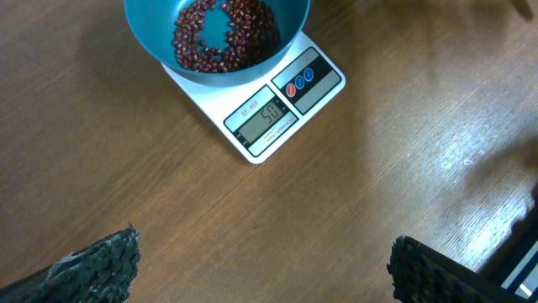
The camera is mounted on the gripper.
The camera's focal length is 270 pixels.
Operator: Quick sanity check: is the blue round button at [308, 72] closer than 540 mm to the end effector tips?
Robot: Yes
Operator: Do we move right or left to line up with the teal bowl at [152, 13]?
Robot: left
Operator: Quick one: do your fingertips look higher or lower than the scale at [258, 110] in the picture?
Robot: Lower
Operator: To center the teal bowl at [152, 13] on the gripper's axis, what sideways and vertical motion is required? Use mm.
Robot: left: 118, up: 77
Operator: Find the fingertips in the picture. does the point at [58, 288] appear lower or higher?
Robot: Lower
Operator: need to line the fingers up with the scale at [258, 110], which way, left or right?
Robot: left
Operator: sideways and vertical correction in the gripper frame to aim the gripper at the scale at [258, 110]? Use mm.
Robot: left: 12, down: 22
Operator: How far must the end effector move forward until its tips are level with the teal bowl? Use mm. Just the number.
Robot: 237
